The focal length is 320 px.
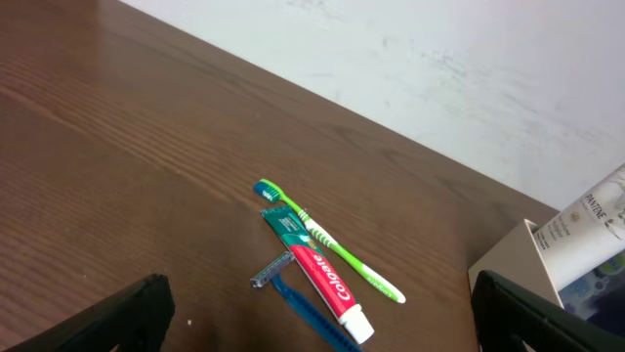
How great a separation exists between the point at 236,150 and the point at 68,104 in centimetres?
18.0

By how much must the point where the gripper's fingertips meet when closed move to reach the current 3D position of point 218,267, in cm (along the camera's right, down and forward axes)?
(-7.7, 3.9, 16.0)

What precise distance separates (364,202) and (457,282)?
135mm

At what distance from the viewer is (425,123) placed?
1.902ft

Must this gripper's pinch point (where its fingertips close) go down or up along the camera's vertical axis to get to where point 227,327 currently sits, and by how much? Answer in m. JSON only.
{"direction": "down", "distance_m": 0.072}

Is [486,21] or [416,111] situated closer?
[486,21]

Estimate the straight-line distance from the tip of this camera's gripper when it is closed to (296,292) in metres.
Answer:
0.171

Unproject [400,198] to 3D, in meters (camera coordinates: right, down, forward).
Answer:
(0.116, 0.030, 0.431)

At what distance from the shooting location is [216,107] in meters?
0.434

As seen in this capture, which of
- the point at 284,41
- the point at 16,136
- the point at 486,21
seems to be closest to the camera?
the point at 16,136

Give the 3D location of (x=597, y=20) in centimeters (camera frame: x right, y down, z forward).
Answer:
(39.6, -22.1, 44.2)

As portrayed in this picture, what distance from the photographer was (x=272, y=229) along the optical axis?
1.001 feet

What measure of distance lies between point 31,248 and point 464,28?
1.881 ft

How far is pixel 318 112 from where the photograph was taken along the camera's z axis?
54.0cm

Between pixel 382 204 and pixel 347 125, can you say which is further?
pixel 347 125

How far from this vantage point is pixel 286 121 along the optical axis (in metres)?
0.475

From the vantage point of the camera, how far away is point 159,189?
0.959ft

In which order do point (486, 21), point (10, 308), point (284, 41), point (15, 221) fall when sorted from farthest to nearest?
point (284, 41), point (486, 21), point (15, 221), point (10, 308)

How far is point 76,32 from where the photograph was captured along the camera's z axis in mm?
446

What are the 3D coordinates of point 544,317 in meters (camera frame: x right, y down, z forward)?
(0.048, 0.029, 0.065)

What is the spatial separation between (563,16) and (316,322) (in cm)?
53.2

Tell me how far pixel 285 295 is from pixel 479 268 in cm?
22.6

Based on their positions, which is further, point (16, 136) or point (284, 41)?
point (284, 41)

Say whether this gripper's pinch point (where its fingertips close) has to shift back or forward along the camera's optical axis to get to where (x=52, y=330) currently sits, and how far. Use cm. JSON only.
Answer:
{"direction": "back", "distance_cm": 3.3}

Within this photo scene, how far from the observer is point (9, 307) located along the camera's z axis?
186 mm

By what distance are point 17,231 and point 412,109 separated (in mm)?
544

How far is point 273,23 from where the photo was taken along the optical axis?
21.53 inches
